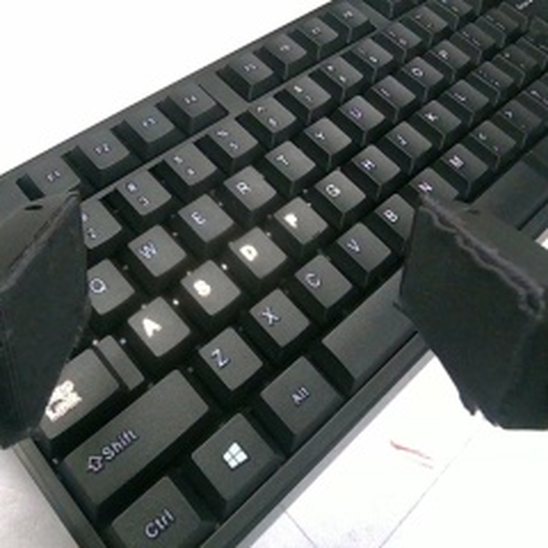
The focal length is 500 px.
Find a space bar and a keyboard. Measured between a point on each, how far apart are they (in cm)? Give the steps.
Space bar: at (361, 343), depth ≈ 14.1 cm
Keyboard: at (250, 179), depth ≈ 16.2 cm
Gap across the image ≈ 5.9 cm
Depth gap = 16.2 - 14.1 = 2.1 cm
Distance = sqrt(gap across the image^2 + depth gap^2) = sqrt(5.9^2 + 2.1^2) = 6.3 cm
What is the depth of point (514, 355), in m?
0.076
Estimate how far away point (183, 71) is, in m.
0.213
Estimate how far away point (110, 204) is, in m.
0.158
